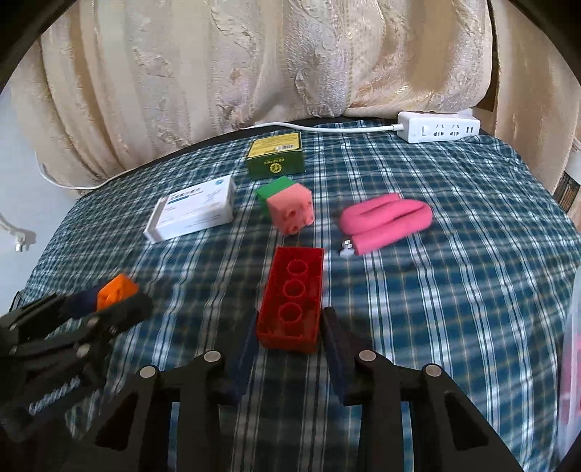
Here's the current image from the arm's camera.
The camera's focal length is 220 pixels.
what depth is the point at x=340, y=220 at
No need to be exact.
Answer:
approximately 18 cm
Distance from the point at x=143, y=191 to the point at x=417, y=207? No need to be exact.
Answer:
approximately 41 cm
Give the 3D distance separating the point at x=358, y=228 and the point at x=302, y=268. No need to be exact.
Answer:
approximately 6 cm
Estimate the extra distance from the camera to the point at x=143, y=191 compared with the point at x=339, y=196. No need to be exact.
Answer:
approximately 11 cm
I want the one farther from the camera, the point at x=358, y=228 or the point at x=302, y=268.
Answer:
the point at x=358, y=228
